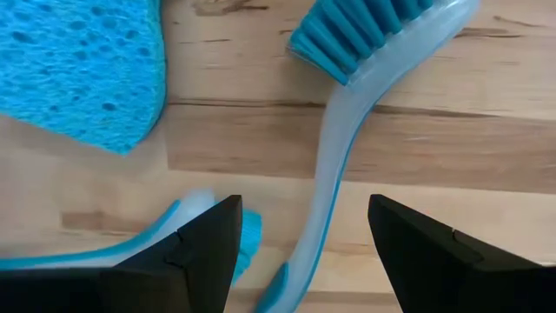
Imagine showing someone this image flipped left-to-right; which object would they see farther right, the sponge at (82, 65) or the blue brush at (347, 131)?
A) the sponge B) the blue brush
A) the sponge
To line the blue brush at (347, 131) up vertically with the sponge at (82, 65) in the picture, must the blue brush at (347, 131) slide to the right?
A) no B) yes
A) no
